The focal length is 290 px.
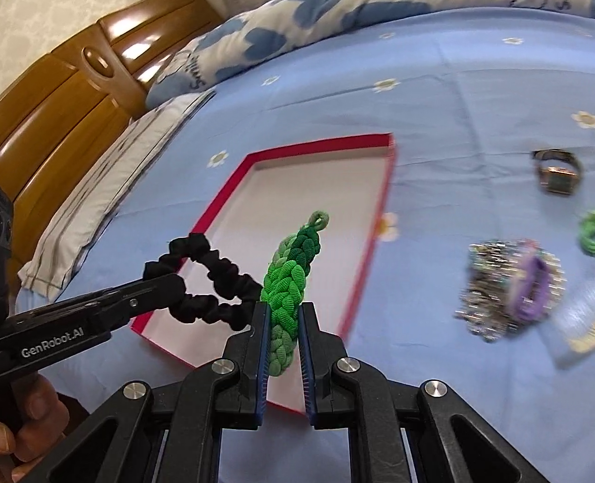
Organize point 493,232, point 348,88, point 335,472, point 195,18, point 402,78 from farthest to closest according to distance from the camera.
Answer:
1. point 195,18
2. point 348,88
3. point 402,78
4. point 493,232
5. point 335,472

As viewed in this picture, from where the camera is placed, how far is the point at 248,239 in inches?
12.77

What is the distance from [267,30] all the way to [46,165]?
89.2 centimetres

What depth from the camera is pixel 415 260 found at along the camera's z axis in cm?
22.3

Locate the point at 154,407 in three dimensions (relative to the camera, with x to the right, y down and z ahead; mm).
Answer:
(-37, 44, 61)

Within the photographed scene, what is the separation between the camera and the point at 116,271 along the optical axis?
409mm

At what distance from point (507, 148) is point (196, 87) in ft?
3.16

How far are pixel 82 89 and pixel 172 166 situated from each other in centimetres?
73.0

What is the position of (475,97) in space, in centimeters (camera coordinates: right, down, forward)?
(25.2, -19.8, 31.1)

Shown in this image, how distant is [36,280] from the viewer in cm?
50.5

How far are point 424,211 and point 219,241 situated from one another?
0.770 feet

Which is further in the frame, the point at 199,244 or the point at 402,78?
the point at 402,78

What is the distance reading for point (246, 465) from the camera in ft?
0.53

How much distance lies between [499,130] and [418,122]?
0.11 m

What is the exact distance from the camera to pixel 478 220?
21.7 centimetres

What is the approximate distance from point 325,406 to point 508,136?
34.2 cm

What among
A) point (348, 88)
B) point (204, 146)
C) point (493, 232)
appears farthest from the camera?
point (204, 146)

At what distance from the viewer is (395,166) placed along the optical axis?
0.30 m

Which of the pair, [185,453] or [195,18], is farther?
[195,18]

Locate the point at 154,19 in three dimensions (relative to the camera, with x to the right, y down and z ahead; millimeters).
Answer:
(-701, -1120, 996)

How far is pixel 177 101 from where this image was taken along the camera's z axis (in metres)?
0.77

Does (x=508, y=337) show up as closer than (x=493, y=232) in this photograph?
Yes

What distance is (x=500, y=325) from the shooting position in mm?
156
